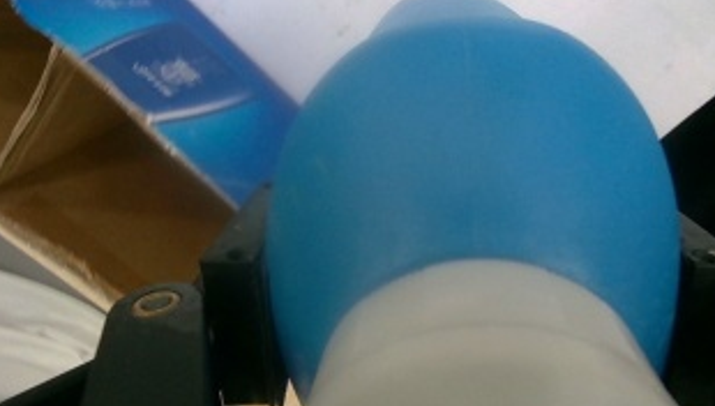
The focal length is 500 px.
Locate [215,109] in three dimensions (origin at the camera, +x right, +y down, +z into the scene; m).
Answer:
(-0.078, -0.052, 0.285)

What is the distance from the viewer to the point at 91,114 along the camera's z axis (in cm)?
30.7

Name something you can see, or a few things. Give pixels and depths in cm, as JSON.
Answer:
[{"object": "bottle", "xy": [469, 181], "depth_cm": 6.8}]

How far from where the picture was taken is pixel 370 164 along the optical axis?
0.07 m

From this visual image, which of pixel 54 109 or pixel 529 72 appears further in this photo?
pixel 54 109

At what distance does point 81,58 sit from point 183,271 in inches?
5.57

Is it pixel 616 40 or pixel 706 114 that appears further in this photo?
pixel 706 114

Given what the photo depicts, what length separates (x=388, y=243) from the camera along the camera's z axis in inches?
2.75

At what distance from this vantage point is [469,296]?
0.06 m

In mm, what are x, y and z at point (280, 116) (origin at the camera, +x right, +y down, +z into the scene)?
(-52, -59, 348)

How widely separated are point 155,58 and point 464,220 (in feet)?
0.82

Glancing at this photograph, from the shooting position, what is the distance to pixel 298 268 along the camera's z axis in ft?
0.25

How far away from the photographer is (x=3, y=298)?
518 mm

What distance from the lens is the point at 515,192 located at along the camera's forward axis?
6.7 centimetres

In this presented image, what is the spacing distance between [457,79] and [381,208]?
0.02 metres

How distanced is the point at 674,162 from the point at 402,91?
50.1cm

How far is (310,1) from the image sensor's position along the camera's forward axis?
13.89 inches

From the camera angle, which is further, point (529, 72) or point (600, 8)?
point (600, 8)
